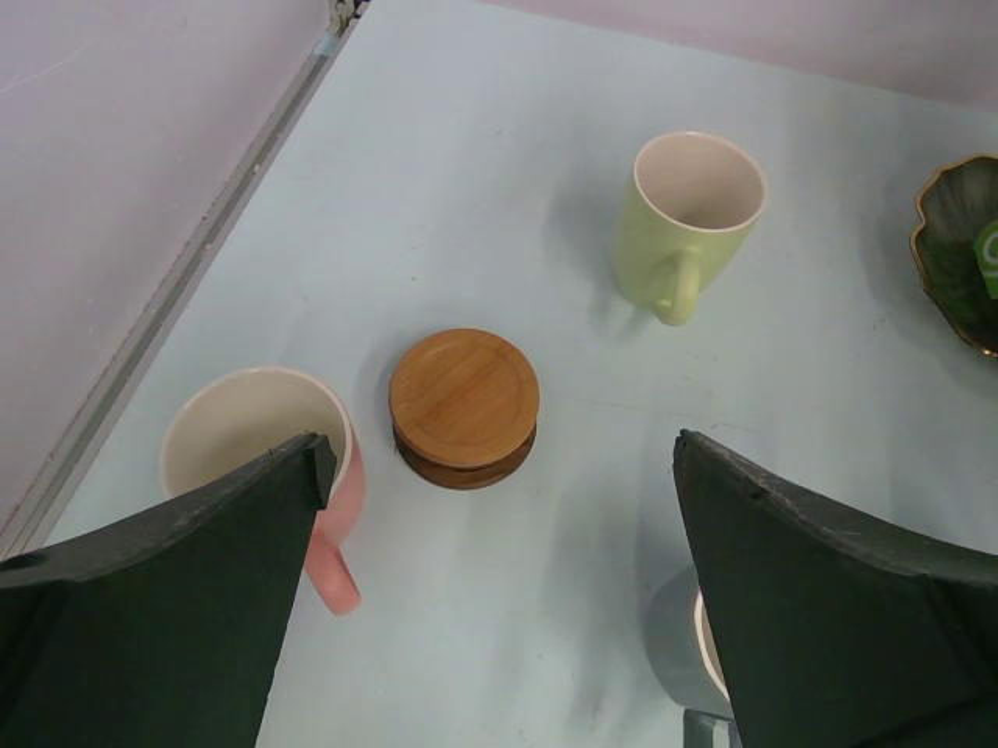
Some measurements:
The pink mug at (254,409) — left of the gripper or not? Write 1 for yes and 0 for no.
1
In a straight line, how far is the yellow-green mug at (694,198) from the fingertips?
32 centimetres.
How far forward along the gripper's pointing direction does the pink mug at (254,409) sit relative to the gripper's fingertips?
10 centimetres.
